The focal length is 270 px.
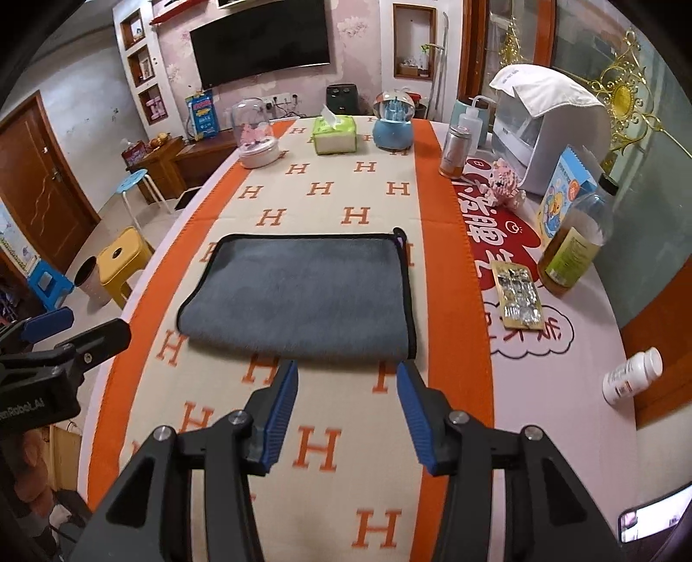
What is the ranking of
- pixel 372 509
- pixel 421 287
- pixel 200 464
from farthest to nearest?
pixel 421 287 > pixel 372 509 > pixel 200 464

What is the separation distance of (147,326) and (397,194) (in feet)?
1.599

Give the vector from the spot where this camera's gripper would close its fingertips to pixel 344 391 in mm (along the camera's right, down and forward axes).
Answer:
(-5, 64, 142)

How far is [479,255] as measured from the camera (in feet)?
1.211

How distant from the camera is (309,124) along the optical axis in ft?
2.333

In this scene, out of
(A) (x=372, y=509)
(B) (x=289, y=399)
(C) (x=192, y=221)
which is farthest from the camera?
(C) (x=192, y=221)

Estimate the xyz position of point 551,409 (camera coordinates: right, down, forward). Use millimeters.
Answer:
(250, 137, 232)

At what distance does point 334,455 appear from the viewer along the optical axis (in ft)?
0.762

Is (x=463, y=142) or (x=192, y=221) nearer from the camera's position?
(x=463, y=142)

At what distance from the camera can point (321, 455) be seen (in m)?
0.232

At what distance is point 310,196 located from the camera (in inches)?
18.41

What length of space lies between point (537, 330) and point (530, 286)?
68mm

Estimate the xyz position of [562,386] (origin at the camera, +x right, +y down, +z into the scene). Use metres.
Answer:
(0.278, 0.115, 0.245)

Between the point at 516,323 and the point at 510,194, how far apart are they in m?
0.264

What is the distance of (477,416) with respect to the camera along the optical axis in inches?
9.50

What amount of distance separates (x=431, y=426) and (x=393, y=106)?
0.639 meters

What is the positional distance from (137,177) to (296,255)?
2.063m

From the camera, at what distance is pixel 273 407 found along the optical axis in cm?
8.7

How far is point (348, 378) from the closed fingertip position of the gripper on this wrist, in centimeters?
15.8

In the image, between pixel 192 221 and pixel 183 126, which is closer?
pixel 192 221

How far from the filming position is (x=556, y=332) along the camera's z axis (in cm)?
28.8

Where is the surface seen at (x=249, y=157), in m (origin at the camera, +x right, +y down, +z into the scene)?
(-0.234, -0.333, 0.537)

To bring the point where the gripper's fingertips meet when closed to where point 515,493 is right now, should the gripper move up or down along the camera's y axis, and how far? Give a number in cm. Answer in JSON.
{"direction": "down", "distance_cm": 2.4}

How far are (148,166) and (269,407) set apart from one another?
8.369 feet

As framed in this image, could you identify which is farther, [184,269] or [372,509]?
[184,269]

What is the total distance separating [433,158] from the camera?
1.785 ft

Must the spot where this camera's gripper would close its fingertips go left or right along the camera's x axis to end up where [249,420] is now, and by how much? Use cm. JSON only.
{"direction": "left", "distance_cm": 3.4}
